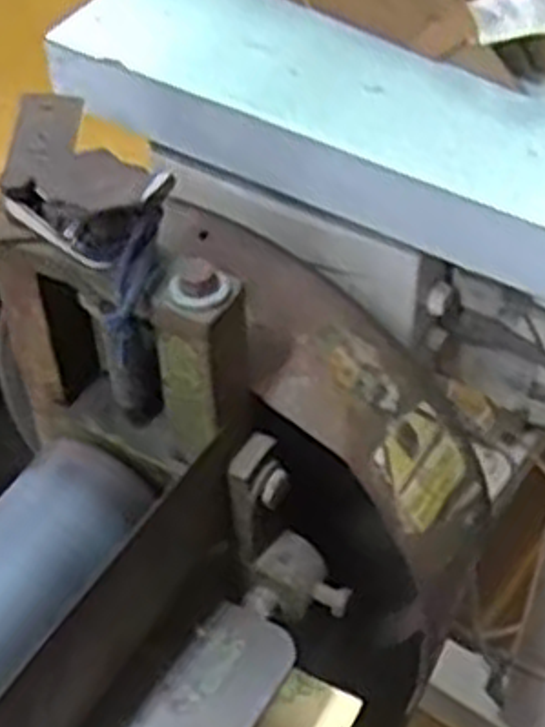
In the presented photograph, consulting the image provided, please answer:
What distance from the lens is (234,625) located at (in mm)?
550

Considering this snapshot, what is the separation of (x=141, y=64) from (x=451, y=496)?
0.257 meters

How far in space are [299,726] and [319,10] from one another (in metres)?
0.364

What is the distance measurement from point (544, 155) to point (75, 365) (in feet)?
0.754

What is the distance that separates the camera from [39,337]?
1.735ft

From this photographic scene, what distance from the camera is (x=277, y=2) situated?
607mm

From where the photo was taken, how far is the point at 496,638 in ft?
3.083

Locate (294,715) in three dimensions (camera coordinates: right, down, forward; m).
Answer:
(0.012, 0.186, 0.594)

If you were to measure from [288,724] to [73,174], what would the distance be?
0.303 metres

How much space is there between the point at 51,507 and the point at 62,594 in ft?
0.127

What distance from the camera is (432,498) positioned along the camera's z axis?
1.826 ft

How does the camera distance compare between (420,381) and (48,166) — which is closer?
(48,166)

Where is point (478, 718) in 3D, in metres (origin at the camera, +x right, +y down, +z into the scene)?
(0.188, 0.323, 1.022)

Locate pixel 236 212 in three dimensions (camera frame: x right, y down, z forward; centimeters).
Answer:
(-1.8, -7.5, 59.8)

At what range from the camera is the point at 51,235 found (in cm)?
47.6

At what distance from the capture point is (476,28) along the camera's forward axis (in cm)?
53.3

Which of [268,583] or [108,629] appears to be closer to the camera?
[108,629]

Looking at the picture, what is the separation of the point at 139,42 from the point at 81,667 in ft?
0.991

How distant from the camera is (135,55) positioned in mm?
577

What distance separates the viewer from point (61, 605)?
1.610 feet
